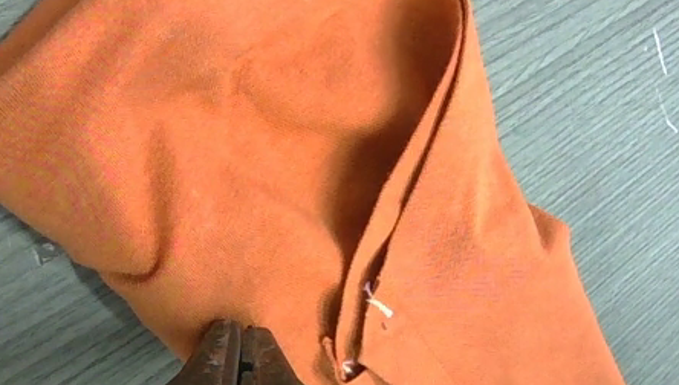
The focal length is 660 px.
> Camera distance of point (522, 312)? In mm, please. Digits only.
189
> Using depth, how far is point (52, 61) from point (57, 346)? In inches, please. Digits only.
2.2
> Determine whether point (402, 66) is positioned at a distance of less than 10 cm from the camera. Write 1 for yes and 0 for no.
0
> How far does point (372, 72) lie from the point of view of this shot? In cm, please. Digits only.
16.1
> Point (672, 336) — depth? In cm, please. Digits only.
26.2
